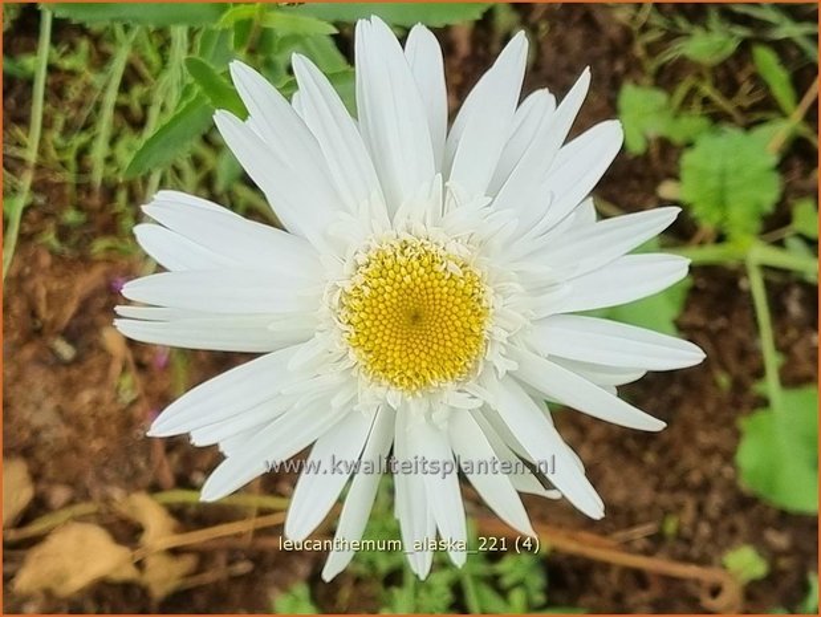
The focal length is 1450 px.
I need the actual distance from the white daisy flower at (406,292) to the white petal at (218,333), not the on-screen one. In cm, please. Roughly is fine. 3
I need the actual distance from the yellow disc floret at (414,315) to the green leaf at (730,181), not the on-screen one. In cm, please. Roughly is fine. 9
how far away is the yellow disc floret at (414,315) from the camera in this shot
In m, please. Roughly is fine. 0.21
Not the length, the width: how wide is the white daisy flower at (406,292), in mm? 82
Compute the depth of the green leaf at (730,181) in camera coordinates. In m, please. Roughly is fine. 0.27
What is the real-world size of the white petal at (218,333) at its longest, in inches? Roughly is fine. 1
